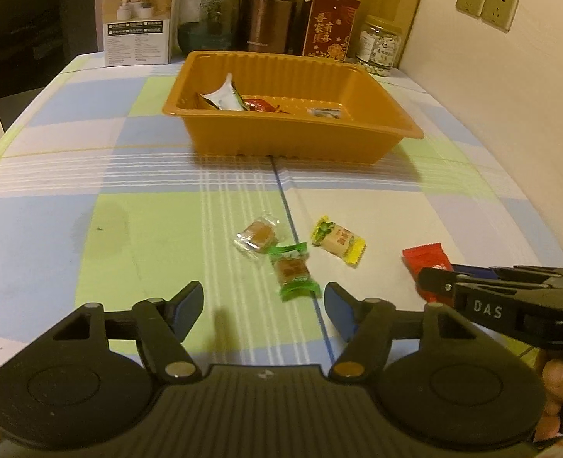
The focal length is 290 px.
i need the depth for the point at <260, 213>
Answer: Roughly 254 mm
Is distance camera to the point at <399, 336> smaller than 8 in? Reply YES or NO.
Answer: YES
